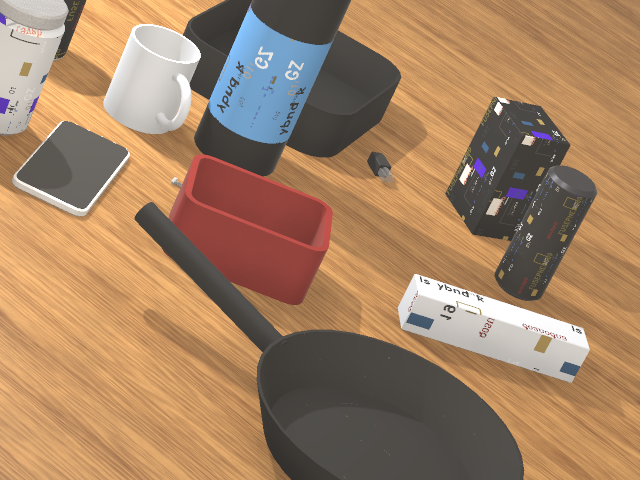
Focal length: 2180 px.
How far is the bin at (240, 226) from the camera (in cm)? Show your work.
True size ≈ 14.2 cm
Endpoints: (175, 200), (322, 259)
Apparent size = √((322 − 175)² + (259 − 200)²) = 158 px
Depth = focal length × true size / apparent size = 2180 × 14.2 / 158 = 195.9 cm
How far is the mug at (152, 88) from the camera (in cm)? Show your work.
True size ≈ 10.9 cm
Endpoints: (136, 130), (175, 32)
Apparent size = √((175 − 136)² + (130 − 32)²) = 105 px
Depth = focal length × true size / apparent size = 2180 × 10.9 / 105 = 226.3 cm
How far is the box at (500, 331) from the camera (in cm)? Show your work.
True size ≈ 18.1 cm
Endpoints: (402, 299), (584, 358)
Apparent size = √((584 − 402)² + (358 − 299)²) = 191 px
Depth = focal length × true size / apparent size = 2180 × 18.1 / 191 = 206.6 cm
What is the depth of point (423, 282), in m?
2.026
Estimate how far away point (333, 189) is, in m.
2.210
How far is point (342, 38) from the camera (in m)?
2.423
